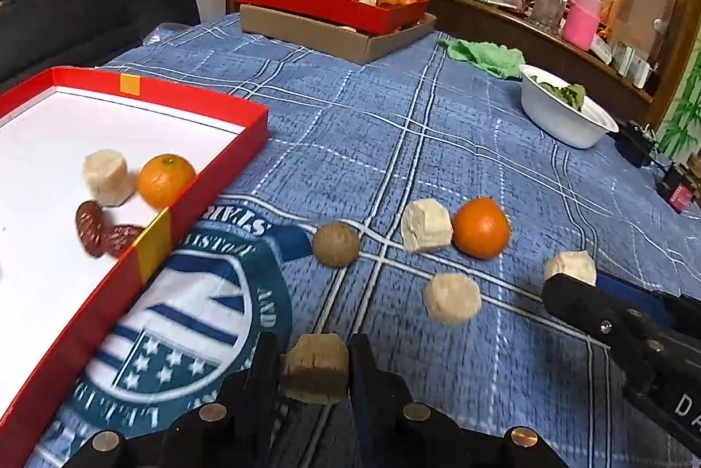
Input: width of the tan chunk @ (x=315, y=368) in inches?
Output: ~0.8 in.
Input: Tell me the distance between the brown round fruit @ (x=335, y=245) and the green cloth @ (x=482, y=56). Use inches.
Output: ~19.5 in.
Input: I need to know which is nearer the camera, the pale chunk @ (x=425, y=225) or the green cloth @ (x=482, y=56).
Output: The pale chunk.
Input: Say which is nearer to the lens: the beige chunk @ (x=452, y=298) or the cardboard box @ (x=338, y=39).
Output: The beige chunk.
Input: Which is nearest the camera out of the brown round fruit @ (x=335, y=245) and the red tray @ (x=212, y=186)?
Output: The brown round fruit.
